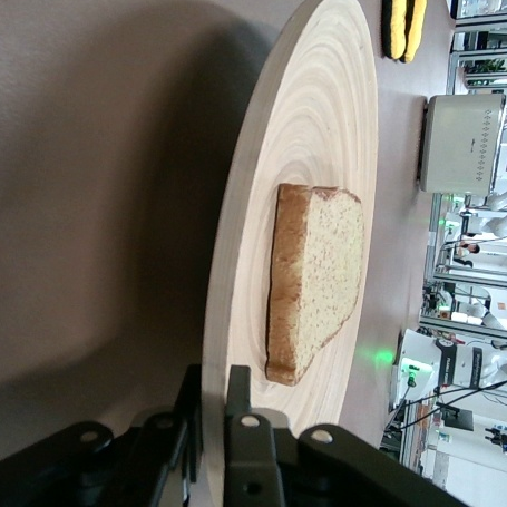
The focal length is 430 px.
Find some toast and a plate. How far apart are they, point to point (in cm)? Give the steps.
Toast: at (315, 279), depth ≈ 26.0 cm
Plate: at (320, 106), depth ≈ 25.3 cm
Gap across the image ≈ 10.2 cm
Depth gap = 26.0 − 25.3 = 0.7 cm
Straight-line distance = √(gap across the image² + depth gap²) = √(10.2² + 0.7²) = 10.2 cm
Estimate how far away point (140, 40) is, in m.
0.168
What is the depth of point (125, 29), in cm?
16.0
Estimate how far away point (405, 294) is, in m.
1.154
